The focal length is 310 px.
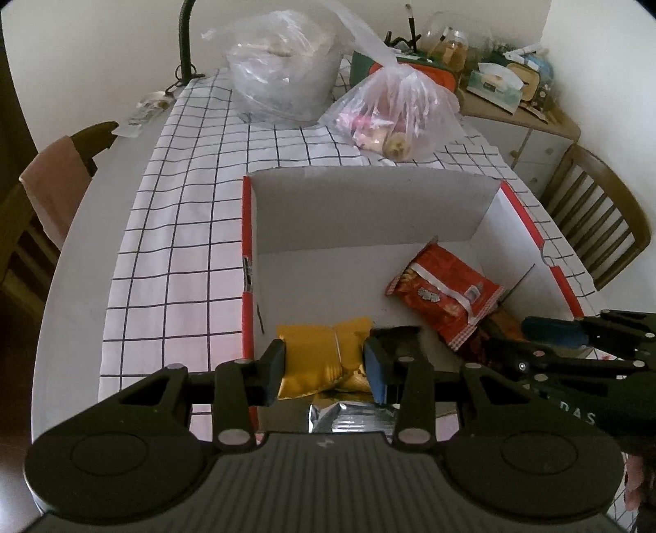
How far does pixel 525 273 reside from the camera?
0.27 metres

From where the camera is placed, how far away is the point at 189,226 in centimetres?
35.0

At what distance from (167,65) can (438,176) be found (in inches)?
31.55

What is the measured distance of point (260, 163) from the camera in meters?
0.43

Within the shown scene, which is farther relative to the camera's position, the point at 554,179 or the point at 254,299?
the point at 554,179

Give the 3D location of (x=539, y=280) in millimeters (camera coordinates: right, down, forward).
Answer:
(212, 7, 250)

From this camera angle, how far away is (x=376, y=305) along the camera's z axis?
311 millimetres

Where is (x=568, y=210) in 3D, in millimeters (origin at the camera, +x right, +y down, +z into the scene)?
(888, -231, 842)

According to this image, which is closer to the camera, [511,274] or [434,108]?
[511,274]

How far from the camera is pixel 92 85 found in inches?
22.32

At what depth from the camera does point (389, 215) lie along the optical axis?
318mm

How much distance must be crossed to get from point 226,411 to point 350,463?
0.113ft

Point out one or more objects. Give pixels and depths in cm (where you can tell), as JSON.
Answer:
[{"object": "black-and-white checked tablecloth", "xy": [185, 213], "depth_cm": 36.2}, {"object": "silvery foil pouch", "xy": [349, 416]}, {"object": "crinkled yellow foil snack packet", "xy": [322, 357], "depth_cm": 13.5}]

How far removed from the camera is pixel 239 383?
0.08 metres

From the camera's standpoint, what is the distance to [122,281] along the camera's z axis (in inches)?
11.58

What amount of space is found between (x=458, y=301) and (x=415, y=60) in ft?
1.43

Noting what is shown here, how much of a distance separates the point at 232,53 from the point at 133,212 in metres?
0.32

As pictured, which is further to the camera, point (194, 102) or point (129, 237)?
point (194, 102)
